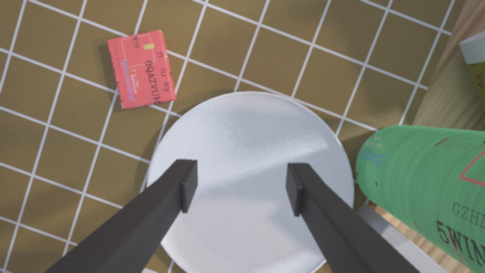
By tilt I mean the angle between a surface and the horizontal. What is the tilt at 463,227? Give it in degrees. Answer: 90
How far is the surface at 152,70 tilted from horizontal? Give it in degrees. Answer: 0
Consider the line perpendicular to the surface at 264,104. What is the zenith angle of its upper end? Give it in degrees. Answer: 21
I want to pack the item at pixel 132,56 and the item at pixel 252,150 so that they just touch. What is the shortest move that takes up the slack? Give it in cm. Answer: 1.4
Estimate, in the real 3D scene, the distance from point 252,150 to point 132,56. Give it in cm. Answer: 11.4
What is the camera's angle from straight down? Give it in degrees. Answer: 5
